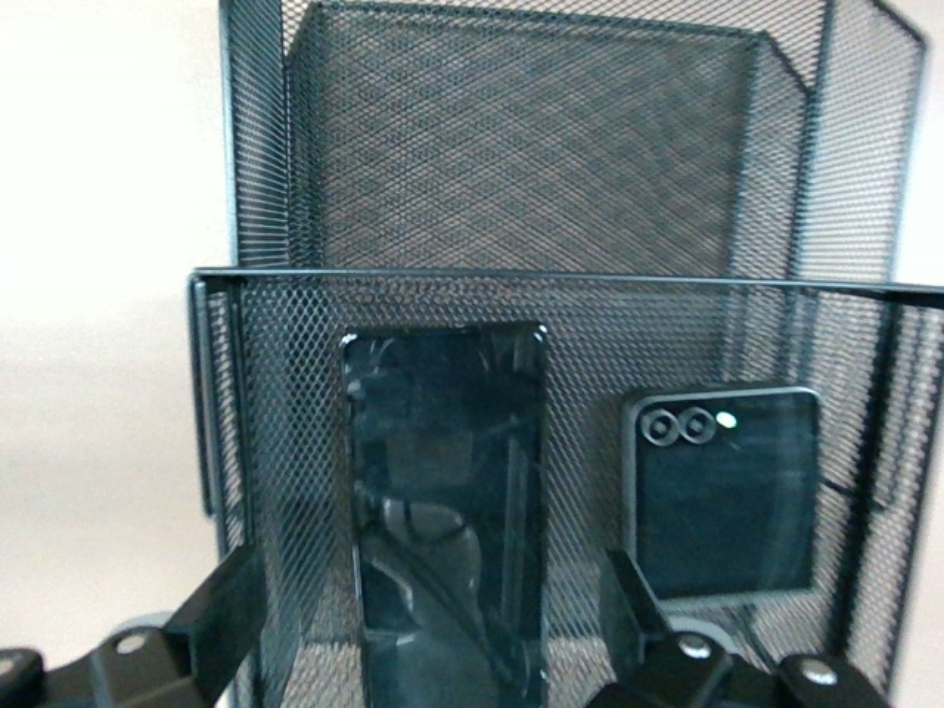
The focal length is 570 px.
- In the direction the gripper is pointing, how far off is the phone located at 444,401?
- 3.8 cm
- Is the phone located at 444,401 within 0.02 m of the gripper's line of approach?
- No
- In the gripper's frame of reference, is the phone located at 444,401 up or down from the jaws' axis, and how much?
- 4.0 cm up
